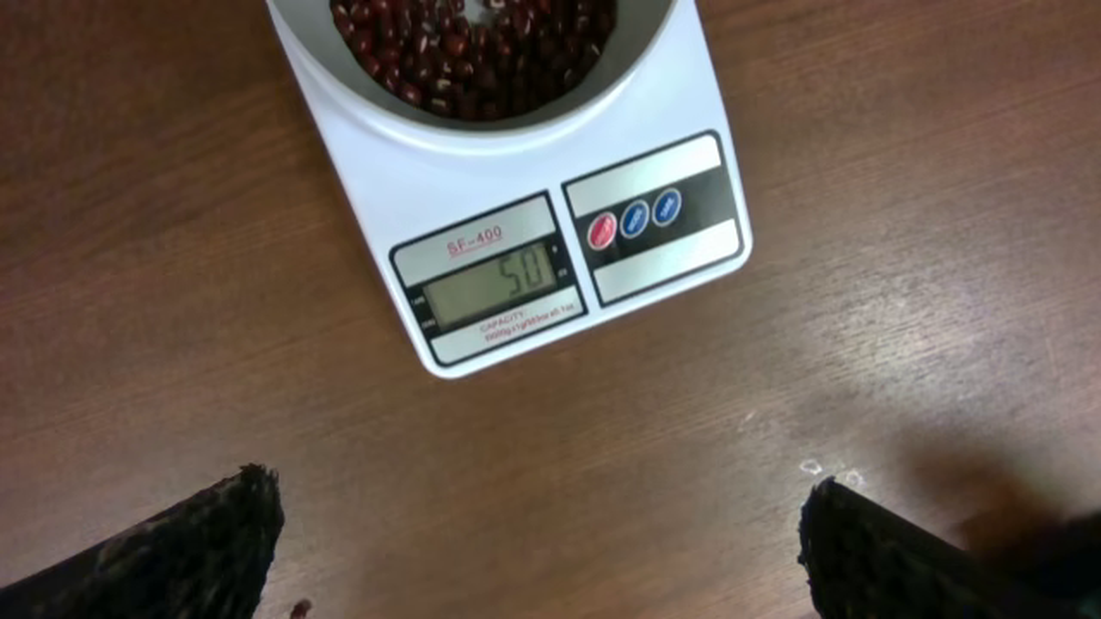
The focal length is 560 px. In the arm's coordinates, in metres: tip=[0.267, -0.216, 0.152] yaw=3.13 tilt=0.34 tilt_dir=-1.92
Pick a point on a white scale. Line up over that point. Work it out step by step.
White scale: at (541, 229)
Going straight down, the gripper lands at: (510, 342)
Offset right in the picture ≈ 0.011 m
Offset up in the picture ≈ 0.047 m
Picture right, in the arm's axes = (cos(yaw), sin(yaw)) = (cos(3.13), sin(3.13)) = (-1.000, 0.012)
Picture up, in the arm's axes = (-sin(yaw), cos(yaw)) = (-0.012, -1.000)
Move = offset right × picture right + offset up × picture up = 0.011 × (-1.000, 0.012) + 0.047 × (-0.012, -1.000) = (-0.012, -0.047) m
New position = tip + move = (0.267, -0.216) + (-0.012, -0.047) = (0.255, -0.263) m
Distance to move = √((-0.012)² + (-0.047)²) = 0.049 m
Already lined up (within 0.02 m)? 0.049 ≥ 0.02, so no
